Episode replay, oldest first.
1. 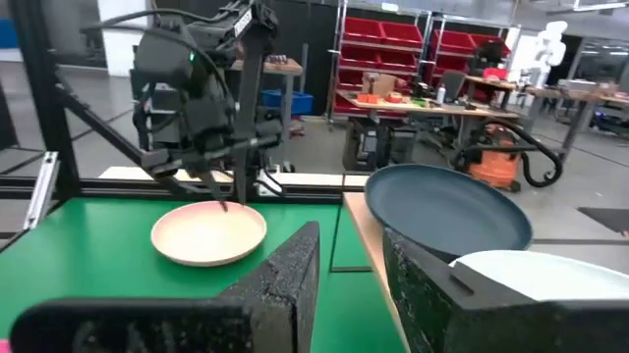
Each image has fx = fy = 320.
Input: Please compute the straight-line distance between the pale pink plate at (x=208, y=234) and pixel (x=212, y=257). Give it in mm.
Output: 69
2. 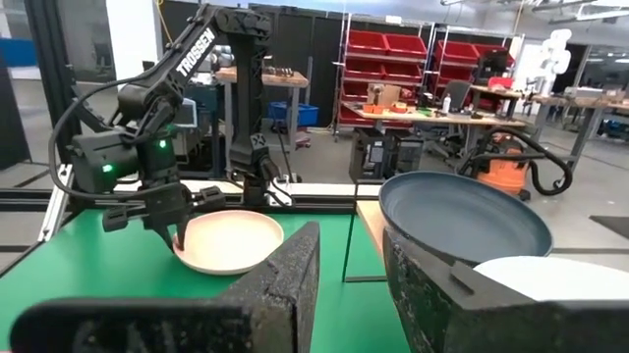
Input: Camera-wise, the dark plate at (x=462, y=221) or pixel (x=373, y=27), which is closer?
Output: dark plate at (x=462, y=221)
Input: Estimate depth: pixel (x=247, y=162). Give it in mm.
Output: 666
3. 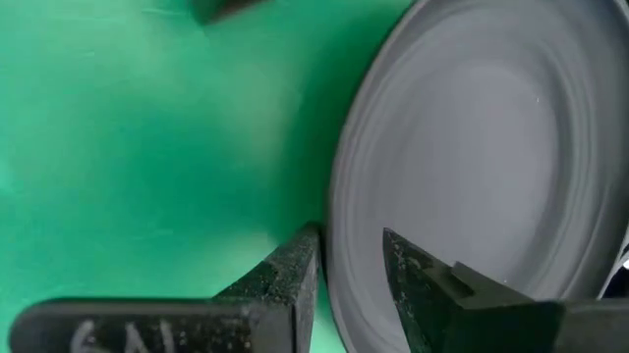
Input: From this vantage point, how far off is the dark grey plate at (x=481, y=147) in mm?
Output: 150
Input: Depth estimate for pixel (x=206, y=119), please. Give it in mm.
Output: 102
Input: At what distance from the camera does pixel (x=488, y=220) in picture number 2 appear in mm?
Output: 392
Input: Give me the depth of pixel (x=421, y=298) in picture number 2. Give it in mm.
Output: 74
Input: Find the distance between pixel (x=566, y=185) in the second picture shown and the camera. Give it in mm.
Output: 2997
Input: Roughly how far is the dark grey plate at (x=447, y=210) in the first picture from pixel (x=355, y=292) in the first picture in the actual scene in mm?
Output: 185
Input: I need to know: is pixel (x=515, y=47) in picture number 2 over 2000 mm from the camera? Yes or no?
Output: yes
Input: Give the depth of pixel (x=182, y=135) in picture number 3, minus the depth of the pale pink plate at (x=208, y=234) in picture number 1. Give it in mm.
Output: -469
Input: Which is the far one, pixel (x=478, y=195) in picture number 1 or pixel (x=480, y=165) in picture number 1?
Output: pixel (x=480, y=165) in picture number 1
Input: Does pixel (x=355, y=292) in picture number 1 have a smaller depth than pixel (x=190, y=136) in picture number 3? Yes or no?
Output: no
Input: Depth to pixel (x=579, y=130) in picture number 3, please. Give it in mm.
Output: 172
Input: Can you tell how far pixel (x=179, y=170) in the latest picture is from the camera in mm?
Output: 101
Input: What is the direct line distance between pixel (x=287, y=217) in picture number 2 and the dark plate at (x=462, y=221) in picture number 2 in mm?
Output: 378
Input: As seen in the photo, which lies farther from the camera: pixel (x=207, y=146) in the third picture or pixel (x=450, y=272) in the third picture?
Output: pixel (x=207, y=146) in the third picture
